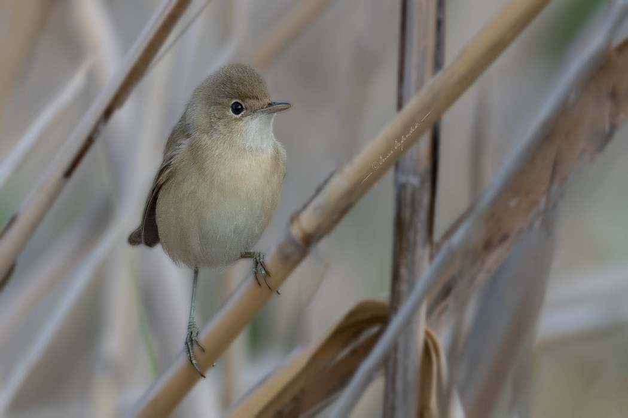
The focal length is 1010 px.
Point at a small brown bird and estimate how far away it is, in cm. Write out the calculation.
Position in the image: (216, 179)
Opposite edges: (191, 362), (247, 66)
Span in pixels = √((247 − 191)² + (362 − 66)²) = 301 px
True span ≈ 9.0 cm
Distance = focal length × true span / span in pixels = 1010 × 9.0 / 301 = 30.2 cm
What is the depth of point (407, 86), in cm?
36.5
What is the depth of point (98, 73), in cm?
39.9
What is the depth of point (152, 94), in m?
0.389
